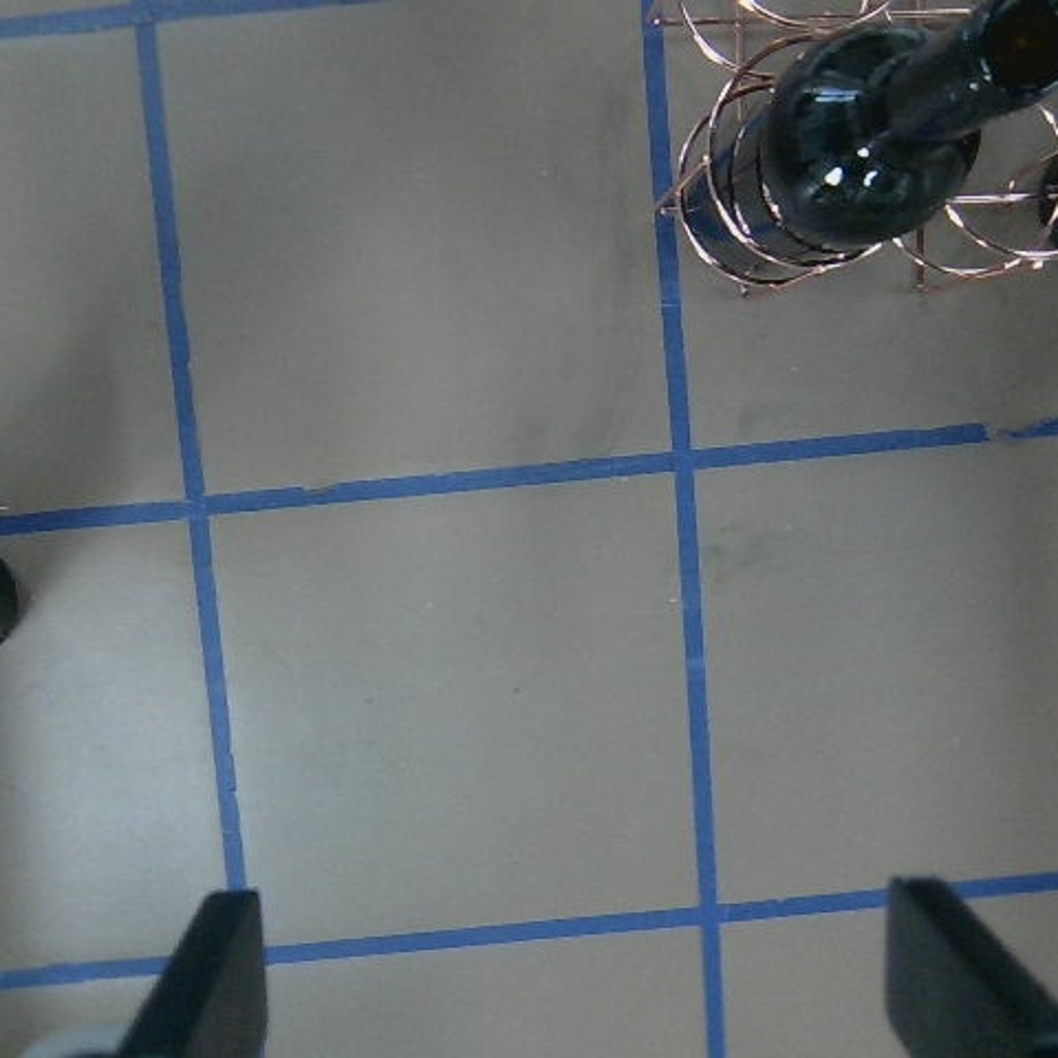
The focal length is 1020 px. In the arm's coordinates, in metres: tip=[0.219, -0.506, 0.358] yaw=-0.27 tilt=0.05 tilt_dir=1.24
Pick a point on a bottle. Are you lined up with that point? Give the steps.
Bottle: pixel (862, 144)
Going straight down, the gripper lands at: (516, 613)
Error right in the image ≈ 0.106 m
Error up in the image ≈ 0.171 m
Image right, in the arm's axes = (cos(yaw), sin(yaw)) = (cos(-0.27), sin(-0.27)) = (0.964, -0.267)
Image up, in the arm's axes = (-sin(yaw), cos(yaw)) = (0.267, 0.964)
Move = error right × image right + error up × image up = 0.106 × (0.964, -0.267) + 0.171 × (0.267, 0.964) = (0.148, 0.137) m
Goal = tip + move = (0.219, -0.506) + (0.148, 0.137) = (0.367, -0.369) m
Length of the move = √(0.148² + 0.137²) = 0.202 m
Lined up (within 0.02 m)? 0.202 ≥ 0.02, so no
